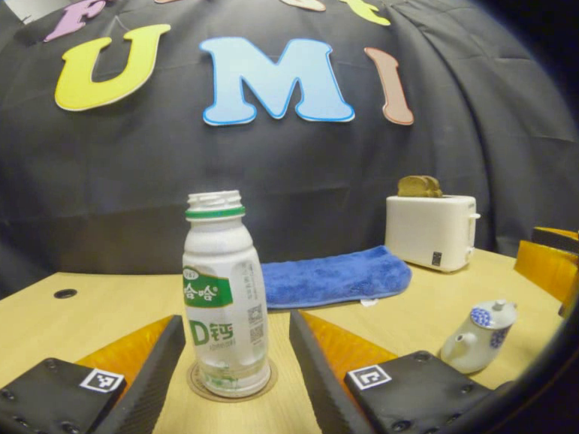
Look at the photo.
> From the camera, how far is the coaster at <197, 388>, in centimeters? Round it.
17 cm
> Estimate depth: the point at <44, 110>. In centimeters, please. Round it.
32 cm
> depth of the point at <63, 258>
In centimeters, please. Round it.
41 cm
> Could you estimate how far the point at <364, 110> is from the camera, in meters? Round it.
0.59 m
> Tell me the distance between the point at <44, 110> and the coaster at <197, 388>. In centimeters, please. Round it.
79 cm
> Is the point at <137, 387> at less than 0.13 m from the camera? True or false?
true
